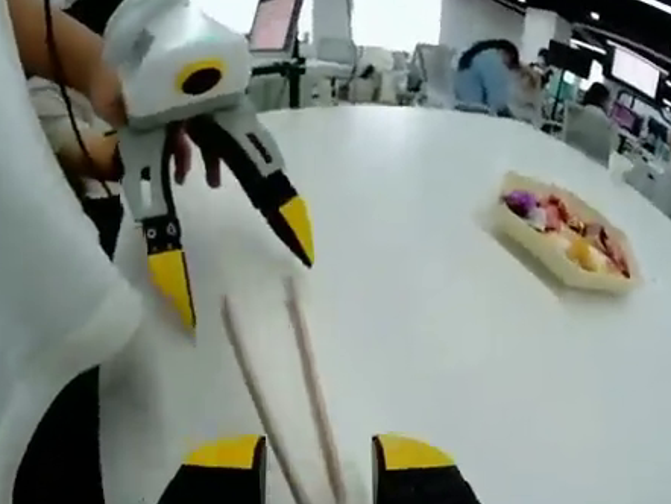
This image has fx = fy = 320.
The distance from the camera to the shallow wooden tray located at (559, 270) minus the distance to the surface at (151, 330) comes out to 5.7cm.
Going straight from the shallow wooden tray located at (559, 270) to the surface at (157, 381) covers 32.7cm.
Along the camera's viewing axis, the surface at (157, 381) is 15.5cm out.
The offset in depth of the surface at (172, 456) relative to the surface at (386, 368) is -5.5cm.
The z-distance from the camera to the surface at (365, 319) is 20.6cm.
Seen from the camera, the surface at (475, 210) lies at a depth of 34.1cm.
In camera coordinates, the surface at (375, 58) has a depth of 429.0cm.
